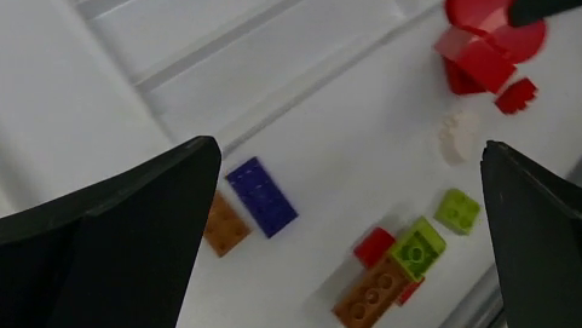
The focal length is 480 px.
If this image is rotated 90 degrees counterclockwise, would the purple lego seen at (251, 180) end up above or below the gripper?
Below.
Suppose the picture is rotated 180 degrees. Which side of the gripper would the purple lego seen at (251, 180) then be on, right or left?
Right.
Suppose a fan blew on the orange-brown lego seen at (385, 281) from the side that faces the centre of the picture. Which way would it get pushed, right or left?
Right.
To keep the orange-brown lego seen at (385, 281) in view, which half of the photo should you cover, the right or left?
Left.
